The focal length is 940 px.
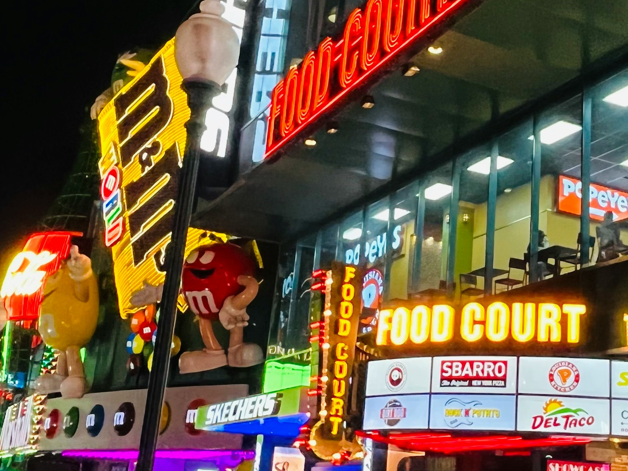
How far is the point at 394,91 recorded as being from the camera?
17785mm

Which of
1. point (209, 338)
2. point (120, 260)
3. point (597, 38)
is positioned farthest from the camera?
point (120, 260)

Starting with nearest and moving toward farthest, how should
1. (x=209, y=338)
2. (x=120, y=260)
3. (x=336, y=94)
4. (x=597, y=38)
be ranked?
(x=597, y=38)
(x=336, y=94)
(x=209, y=338)
(x=120, y=260)

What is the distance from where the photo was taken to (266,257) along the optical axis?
98.5ft

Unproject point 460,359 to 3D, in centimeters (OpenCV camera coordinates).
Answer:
(254, 214, 1620)

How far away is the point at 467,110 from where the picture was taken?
1869 cm

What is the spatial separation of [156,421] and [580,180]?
11.6m

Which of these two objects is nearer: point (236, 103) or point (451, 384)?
point (451, 384)

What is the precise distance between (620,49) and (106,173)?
1017 inches

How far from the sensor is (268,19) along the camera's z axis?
2709 centimetres

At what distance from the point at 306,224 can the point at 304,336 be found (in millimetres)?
3180

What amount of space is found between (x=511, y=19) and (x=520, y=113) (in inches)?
149

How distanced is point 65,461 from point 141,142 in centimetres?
1600

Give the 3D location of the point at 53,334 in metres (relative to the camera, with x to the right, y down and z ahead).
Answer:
(-8.47, 3.21, 33.43)

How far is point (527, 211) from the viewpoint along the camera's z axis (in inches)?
719

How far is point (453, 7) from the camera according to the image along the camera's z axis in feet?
47.4

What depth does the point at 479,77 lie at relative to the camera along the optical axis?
1710 centimetres

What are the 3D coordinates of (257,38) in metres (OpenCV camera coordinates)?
(-1.60, -5.78, 27.86)

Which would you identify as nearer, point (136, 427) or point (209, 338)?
point (209, 338)

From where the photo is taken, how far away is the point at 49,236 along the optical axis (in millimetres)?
36509

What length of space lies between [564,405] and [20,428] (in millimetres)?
41242

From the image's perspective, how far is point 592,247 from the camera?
1612cm

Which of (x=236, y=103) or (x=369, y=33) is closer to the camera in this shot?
(x=369, y=33)
